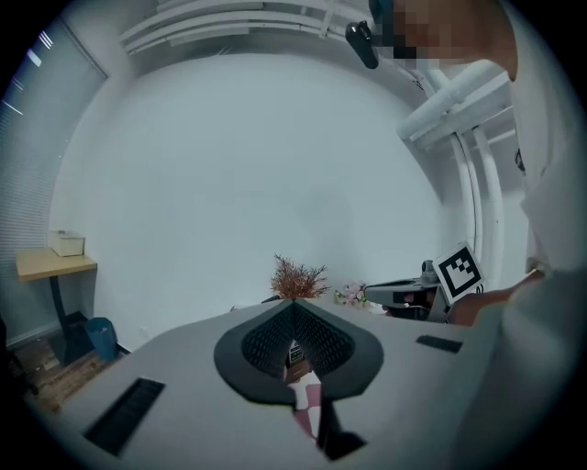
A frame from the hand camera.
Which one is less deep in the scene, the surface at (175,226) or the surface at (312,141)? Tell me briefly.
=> Going with the surface at (175,226).
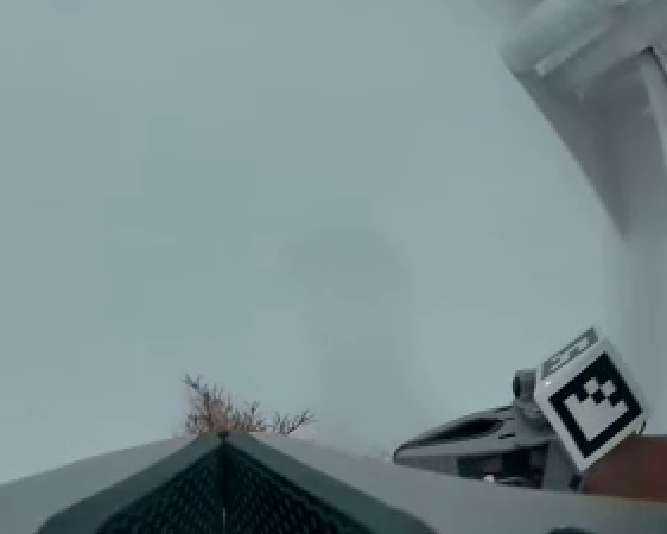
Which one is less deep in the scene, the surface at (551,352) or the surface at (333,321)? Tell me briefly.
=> Going with the surface at (333,321).
